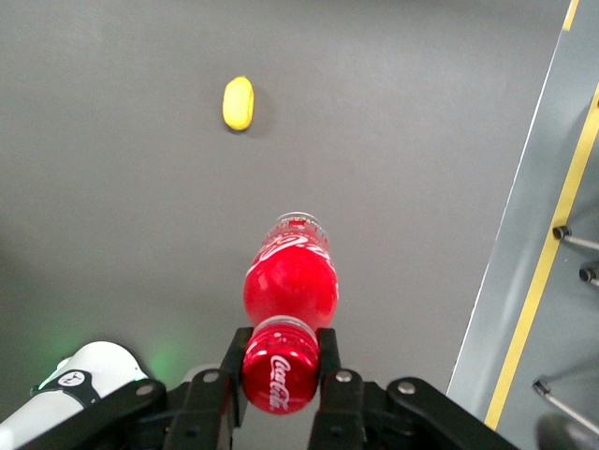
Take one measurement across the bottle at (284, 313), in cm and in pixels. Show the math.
Physical size: about 4.0 cm
Edges: (247, 313), (332, 314)
Apparent size = sqrt((332 - 247)^2 + (314 - 313)^2) = 85 px
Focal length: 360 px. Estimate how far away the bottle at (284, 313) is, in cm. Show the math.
Depth = focal length * physical size / apparent size = 360 * 4.0 / 85 = 16.9 cm
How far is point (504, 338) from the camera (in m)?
1.541
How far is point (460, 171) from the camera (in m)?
0.651
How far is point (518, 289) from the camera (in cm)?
150.6
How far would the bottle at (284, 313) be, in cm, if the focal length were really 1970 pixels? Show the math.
Depth = focal length * physical size / apparent size = 1970 * 4.0 / 85 = 92.7 cm
